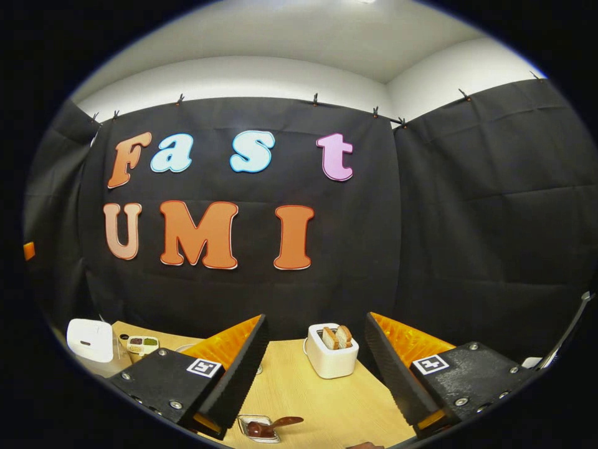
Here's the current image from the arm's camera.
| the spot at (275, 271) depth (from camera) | 32.1 inches. |
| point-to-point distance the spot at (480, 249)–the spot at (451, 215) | 8.3 inches. |
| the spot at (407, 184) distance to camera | 35.6 inches. |
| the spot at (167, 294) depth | 28.3 inches. |
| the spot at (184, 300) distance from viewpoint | 28.9 inches. |
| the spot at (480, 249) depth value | 19.7 inches. |
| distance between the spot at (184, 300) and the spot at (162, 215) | 17.4 inches. |
